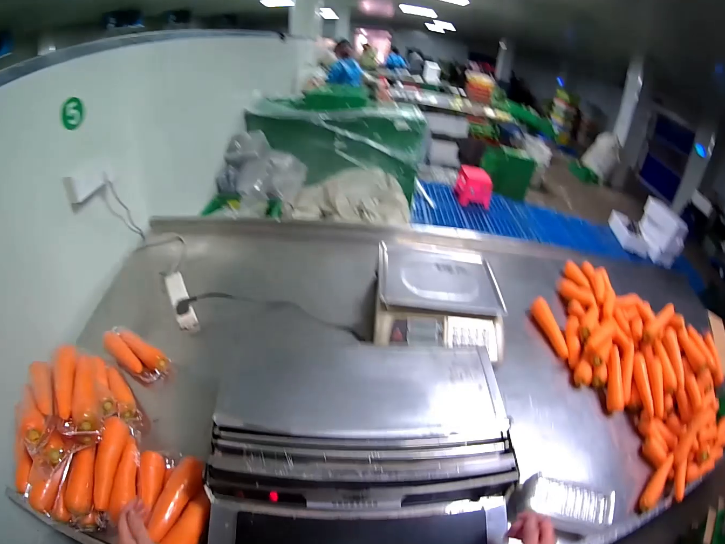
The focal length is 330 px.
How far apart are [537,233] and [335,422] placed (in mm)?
2935

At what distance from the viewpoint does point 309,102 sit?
2.03 m

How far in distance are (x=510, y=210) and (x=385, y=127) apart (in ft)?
5.35

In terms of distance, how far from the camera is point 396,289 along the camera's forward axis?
846mm

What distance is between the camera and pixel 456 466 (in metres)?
0.42

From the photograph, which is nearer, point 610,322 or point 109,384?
point 109,384

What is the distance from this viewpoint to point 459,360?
0.59 metres

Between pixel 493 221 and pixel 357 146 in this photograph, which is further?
pixel 493 221

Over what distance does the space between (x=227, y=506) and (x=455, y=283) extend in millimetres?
735

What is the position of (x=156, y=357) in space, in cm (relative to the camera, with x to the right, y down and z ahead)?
(-48.2, 19.5, 65.4)

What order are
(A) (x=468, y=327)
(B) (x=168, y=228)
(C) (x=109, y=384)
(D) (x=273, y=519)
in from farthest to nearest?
(B) (x=168, y=228), (A) (x=468, y=327), (C) (x=109, y=384), (D) (x=273, y=519)

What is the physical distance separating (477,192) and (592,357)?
7.403 ft

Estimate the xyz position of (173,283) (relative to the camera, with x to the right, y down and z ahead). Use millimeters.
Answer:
(-544, 26, 848)

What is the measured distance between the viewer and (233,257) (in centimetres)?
95.0

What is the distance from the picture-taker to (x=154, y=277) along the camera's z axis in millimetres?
869

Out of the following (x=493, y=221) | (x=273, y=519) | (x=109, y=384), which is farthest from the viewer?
(x=493, y=221)

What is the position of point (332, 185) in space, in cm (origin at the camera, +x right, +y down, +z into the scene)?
(-17.4, -52.3, 196.0)

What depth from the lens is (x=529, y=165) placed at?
3273 mm

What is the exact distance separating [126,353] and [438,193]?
257.8cm

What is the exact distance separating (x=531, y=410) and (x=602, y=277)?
74.2cm

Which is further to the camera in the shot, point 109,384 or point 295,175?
point 295,175

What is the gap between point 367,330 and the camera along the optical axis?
79.9 centimetres

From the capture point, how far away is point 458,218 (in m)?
2.62
